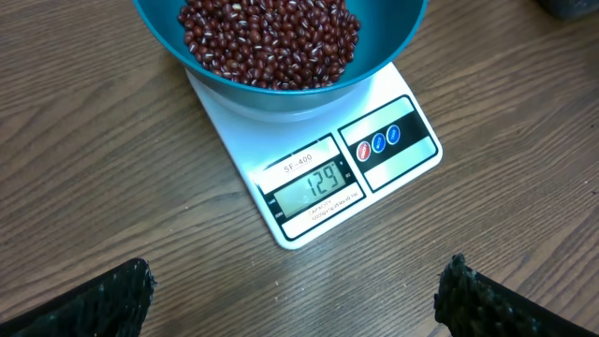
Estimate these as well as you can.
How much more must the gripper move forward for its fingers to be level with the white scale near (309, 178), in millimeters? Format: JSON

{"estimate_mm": 128}

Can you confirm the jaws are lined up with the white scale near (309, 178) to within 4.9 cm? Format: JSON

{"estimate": true}

